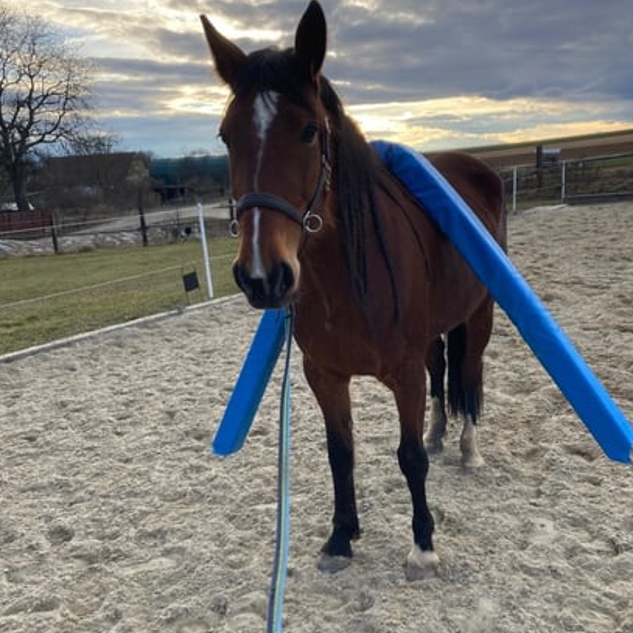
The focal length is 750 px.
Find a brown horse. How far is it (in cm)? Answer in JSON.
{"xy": [355, 266], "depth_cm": 256.5}
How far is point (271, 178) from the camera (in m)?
2.154
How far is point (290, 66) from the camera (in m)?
2.209
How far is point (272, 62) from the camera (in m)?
2.187
